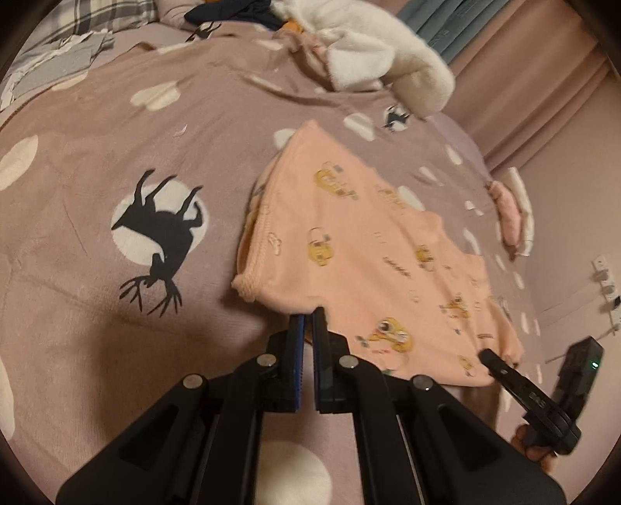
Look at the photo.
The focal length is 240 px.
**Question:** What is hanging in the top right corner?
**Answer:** Pink curtains

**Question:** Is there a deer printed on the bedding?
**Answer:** Yes, a dark one

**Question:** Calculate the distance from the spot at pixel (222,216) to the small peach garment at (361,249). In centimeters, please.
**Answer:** 11.2

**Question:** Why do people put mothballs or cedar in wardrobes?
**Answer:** They help keep moths from damaging the clothes.

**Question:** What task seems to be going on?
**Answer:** Folding clothes on a bed

